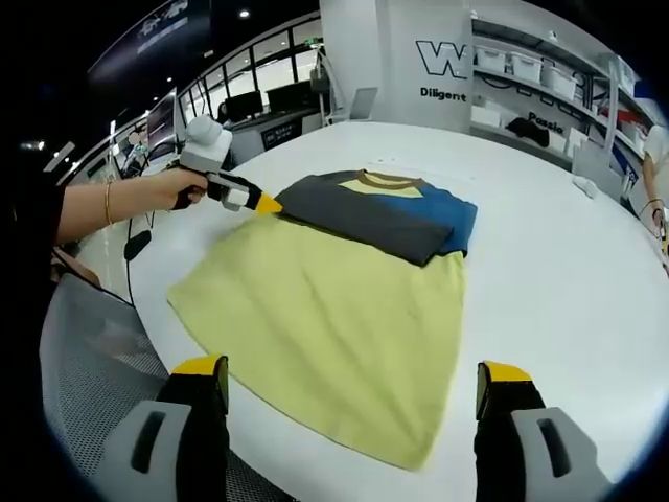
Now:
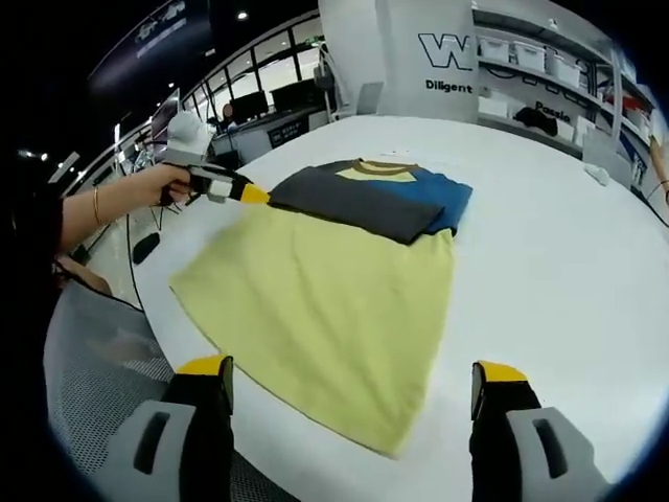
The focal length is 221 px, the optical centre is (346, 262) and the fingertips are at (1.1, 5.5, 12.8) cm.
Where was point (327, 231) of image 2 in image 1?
[337, 248]
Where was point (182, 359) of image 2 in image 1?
[177, 360]
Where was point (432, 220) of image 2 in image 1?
[443, 241]
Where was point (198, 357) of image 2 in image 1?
[193, 357]
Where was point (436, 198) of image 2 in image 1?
[445, 217]
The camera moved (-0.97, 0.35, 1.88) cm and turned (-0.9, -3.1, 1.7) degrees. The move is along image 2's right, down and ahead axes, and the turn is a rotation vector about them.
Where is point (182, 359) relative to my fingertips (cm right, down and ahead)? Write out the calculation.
In image 1: (177, 360)
Lens distortion: too large to triangulate
Depth by eye: about 18.2 cm
Right of the camera: about -18.8 cm
Down from the camera: about 11.1 cm
From the fingertips = (right, down, depth) - fingertips = (-18.8, 11.1, 18.2) - (1.1, 5.5, 12.8) = (-19.9, 5.6, 5.4) cm
If I closed now, would that point be between the fingertips? no
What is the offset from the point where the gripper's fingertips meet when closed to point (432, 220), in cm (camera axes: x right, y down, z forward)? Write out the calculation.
In image 1: (443, 241)
Lens distortion: too large to triangulate
Depth by eye: about 26.5 cm
Right of the camera: about 11.0 cm
Down from the camera: about -5.4 cm
From the fingertips = (right, down, depth) - fingertips = (11.0, -5.4, 26.5) - (1.1, 5.5, 12.8) = (9.9, -10.9, 13.7) cm
If I closed now, would that point be between the fingertips? no
